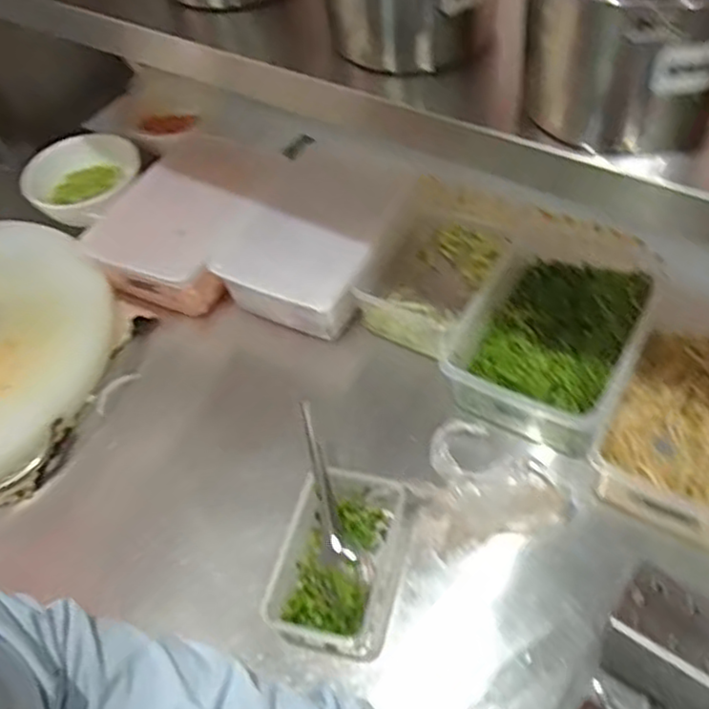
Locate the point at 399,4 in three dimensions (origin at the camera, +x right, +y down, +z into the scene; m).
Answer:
(0.033, -0.259, 0.510)

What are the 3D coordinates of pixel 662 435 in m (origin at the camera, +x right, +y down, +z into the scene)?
(0.280, 0.073, 0.634)

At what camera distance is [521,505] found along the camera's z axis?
0.613m

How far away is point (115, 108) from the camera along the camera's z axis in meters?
1.023

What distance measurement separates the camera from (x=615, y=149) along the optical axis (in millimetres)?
487

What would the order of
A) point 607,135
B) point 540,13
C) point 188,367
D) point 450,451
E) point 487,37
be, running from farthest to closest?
1. point 188,367
2. point 450,451
3. point 487,37
4. point 607,135
5. point 540,13

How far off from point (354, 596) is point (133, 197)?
50.9 cm

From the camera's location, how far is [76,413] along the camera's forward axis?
74.7 centimetres

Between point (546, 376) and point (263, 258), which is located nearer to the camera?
point (546, 376)

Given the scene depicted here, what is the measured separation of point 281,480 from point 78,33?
59.1 cm

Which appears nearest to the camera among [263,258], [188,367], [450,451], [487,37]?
[487,37]

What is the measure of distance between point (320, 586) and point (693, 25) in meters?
0.488

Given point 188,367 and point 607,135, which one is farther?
point 188,367

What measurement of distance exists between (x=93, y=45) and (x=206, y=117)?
0.568 ft

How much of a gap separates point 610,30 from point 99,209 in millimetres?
623

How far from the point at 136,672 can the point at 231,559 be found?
295 mm

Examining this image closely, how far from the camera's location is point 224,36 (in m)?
0.689

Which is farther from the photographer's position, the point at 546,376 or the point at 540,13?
the point at 546,376

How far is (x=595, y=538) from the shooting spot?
3.003ft

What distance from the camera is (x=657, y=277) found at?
2.226ft

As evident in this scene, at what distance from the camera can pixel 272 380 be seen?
912mm

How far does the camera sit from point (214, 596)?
0.627 metres

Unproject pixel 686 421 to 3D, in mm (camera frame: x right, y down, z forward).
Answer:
(305, 61, 638)
